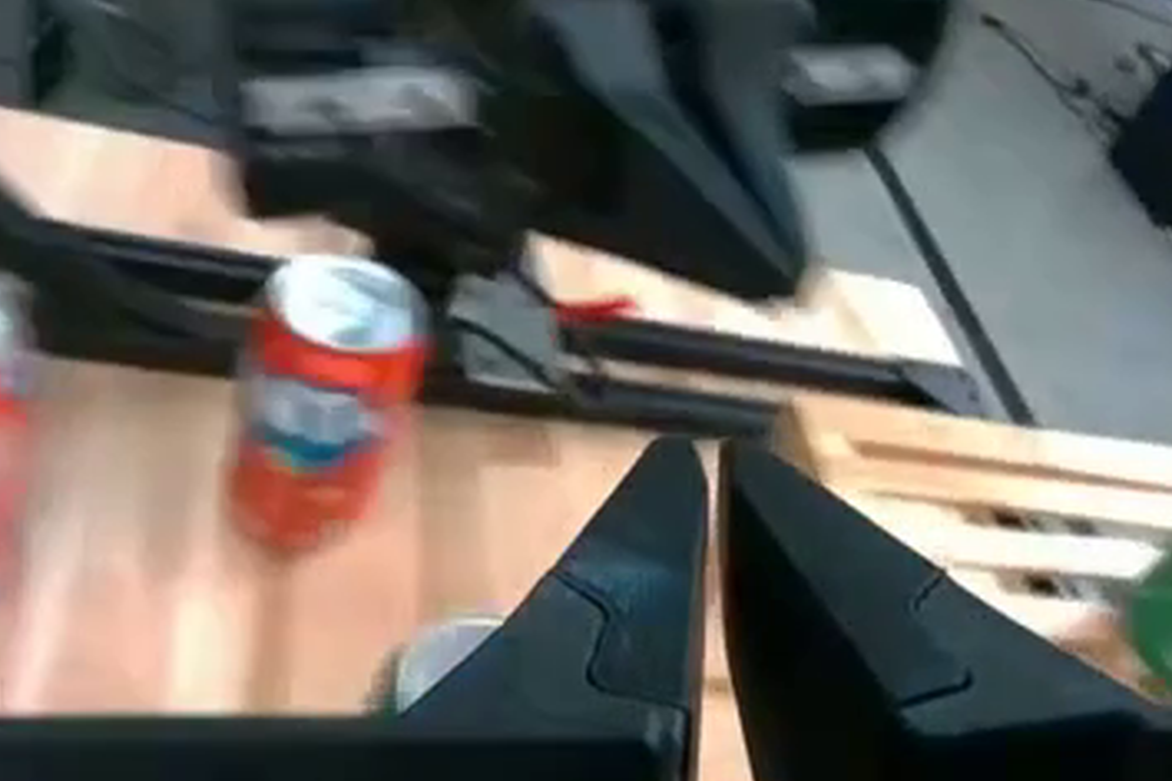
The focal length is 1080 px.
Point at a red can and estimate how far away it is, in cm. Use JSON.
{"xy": [339, 349], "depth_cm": 39.6}
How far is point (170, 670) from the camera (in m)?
0.41
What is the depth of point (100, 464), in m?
0.46
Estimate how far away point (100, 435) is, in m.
0.47
